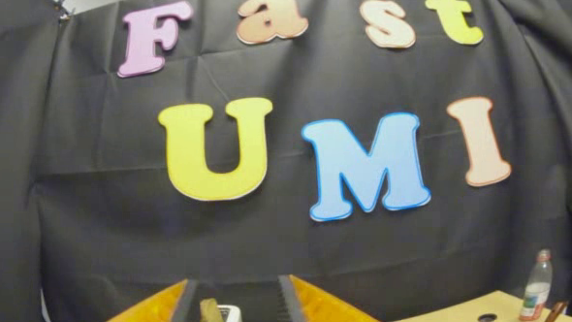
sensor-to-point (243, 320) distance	75.9 centimeters
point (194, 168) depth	84.6 centimeters
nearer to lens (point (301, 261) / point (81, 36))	point (301, 261)
